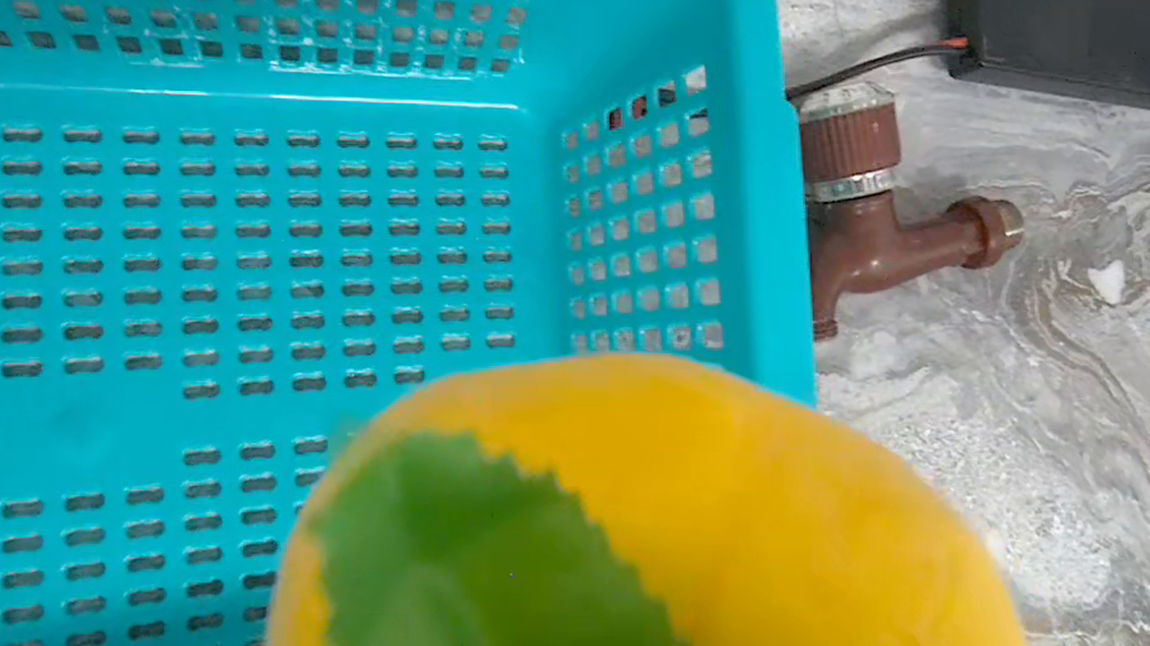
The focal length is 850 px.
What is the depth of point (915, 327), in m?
0.343
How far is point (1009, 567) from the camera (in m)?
0.352
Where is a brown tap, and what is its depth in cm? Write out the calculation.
Pixel: (872, 254)
Edges: (833, 89), (917, 275)
Span in pixels = sqrt((917 - 833)^2 + (275 - 89)^2) = 204 px
Real span: about 7.4 cm
Distance = focal length * real span / span in pixels = 850 * 7.4 / 204 = 30.8 cm
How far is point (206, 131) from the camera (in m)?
0.258
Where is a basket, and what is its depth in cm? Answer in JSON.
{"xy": [259, 91], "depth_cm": 26.0}
